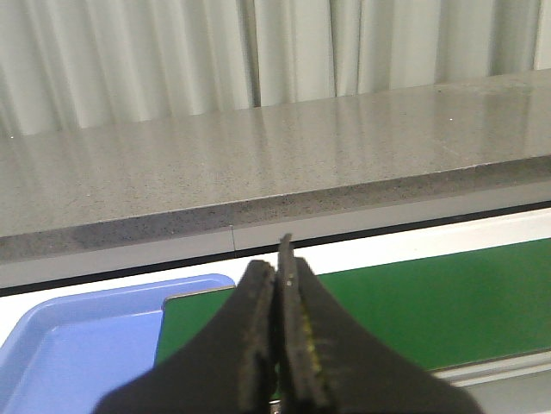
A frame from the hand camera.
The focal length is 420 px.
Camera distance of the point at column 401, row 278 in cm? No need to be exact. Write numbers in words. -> forty-six centimetres
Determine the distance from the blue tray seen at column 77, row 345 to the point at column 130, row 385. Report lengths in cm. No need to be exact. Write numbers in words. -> fifty-three centimetres
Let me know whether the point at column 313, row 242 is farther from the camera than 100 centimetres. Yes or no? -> no
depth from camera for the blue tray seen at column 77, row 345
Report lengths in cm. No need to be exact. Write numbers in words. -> fifty-two centimetres
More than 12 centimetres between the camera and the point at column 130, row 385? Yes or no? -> no
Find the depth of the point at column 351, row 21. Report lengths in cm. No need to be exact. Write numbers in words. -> one hundred nineteen centimetres
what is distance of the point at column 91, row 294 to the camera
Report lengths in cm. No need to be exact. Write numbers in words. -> fifty-five centimetres
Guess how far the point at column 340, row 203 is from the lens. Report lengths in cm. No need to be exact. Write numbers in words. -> sixty-four centimetres
